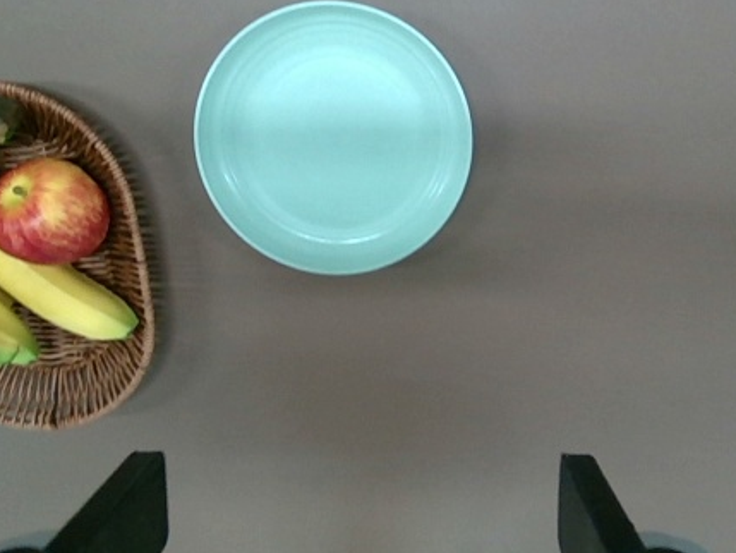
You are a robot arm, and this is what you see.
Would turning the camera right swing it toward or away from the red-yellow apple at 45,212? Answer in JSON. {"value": "away from"}
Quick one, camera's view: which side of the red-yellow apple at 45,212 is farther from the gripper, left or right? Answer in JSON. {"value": "left"}
